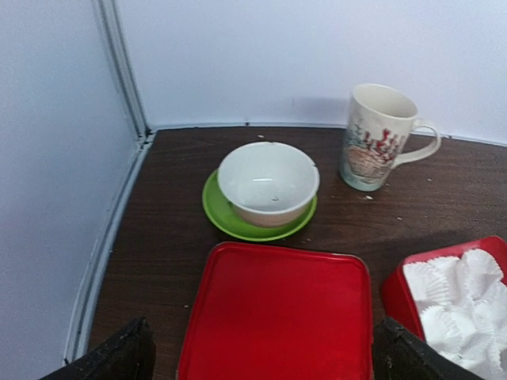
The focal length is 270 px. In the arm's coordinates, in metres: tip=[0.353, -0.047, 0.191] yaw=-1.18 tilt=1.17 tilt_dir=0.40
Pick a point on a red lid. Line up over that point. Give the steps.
Red lid: at (280, 313)
Where the gripper would land: (263, 373)
Offset right in the picture: about 0.018 m
Offset up in the picture: about 0.066 m
Picture right, in the arm's axes = (cos(yaw), sin(yaw)) = (cos(-1.18), sin(-1.18)) = (0.381, -0.925)
Picture up, in the arm's axes = (-sin(yaw), cos(yaw)) = (0.925, 0.381)
Move = offset right * picture right + offset up * picture up = 0.018 * (0.381, -0.925) + 0.066 * (0.925, 0.381) = (0.068, 0.008) m
New position = tip + move = (0.353, -0.047) + (0.068, 0.008) = (0.421, -0.039) m
Length of the move = sqrt(0.068^2 + 0.008^2) = 0.068 m
Already lined up (within 0.02 m)? 0.068 >= 0.02, so no
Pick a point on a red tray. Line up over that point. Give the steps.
Red tray: at (398, 302)
Where the gripper would land: (263, 373)
Offset right in the picture: about 0.139 m
Offset up in the picture: about 0.057 m
Picture right, in the arm's axes = (cos(yaw), sin(yaw)) = (cos(-1.18), sin(-1.18)) = (0.381, -0.925)
Picture up, in the arm's axes = (-sin(yaw), cos(yaw)) = (0.925, 0.381)
Move = offset right * picture right + offset up * picture up = 0.139 * (0.381, -0.925) + 0.057 * (0.925, 0.381) = (0.106, -0.107) m
New position = tip + move = (0.353, -0.047) + (0.106, -0.107) = (0.459, -0.154) m
Length of the move = sqrt(0.106^2 + (-0.107)^2) = 0.151 m
Already lined up (within 0.02 m)? 0.151 >= 0.02, so no
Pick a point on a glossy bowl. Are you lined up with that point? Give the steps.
Glossy bowl: at (270, 180)
Where the gripper would land: (263, 373)
Offset right in the picture: about 0.009 m
Offset up in the picture: about 0.236 m
Picture right, in the arm's axes = (cos(yaw), sin(yaw)) = (cos(-1.18), sin(-1.18)) = (0.381, -0.925)
Picture up, in the arm's axes = (-sin(yaw), cos(yaw)) = (0.925, 0.381)
Move = offset right * picture right + offset up * picture up = 0.009 * (0.381, -0.925) + 0.236 * (0.925, 0.381) = (0.222, 0.082) m
New position = tip + move = (0.353, -0.047) + (0.222, 0.082) = (0.575, 0.035) m
Length of the move = sqrt(0.222^2 + 0.082^2) = 0.237 m
Lined up (within 0.02 m)? 0.237 >= 0.02, so no
